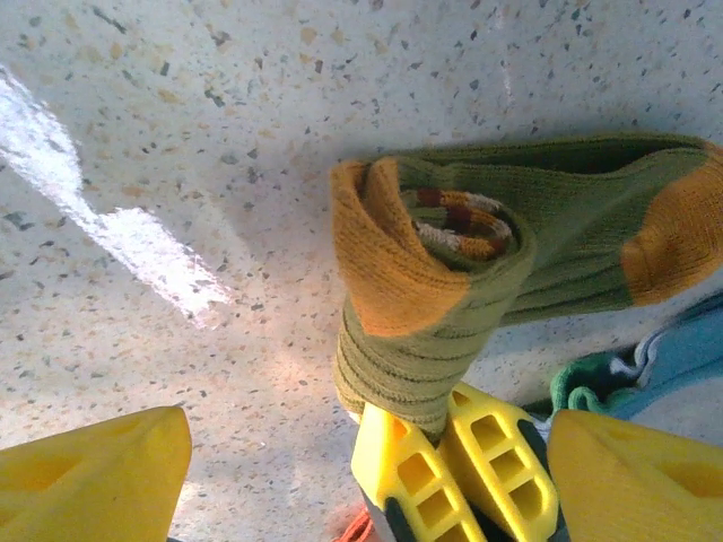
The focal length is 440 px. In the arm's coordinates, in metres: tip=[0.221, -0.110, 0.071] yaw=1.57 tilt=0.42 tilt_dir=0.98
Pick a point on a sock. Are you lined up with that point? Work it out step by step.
Sock: pixel (606, 223)
Spot straight below the gripper: (299, 257)
Error right in the picture: about 0.109 m
Error up in the picture: about -0.003 m
Picture right, in the arm's axes = (cos(yaw), sin(yaw)) = (cos(1.57), sin(1.57)) = (0.001, 1.000)
Picture up, in the arm's axes = (-sin(yaw), cos(yaw)) = (-1.000, 0.001)
Move = error right * picture right + error up * picture up = 0.109 * (0.001, 1.000) + (-0.003) * (-1.000, 0.001) = (0.003, 0.109) m
New position = tip + move = (0.221, -0.110) + (0.003, 0.109) = (0.224, -0.001) m
Length of the move = sqrt(0.003^2 + 0.109^2) = 0.109 m
Lined up (within 0.02 m)? 0.109 >= 0.02, so no
